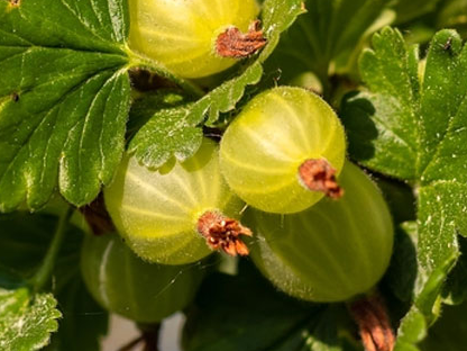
the gooseberry at [327, 243] range from camera: 18.5 cm.
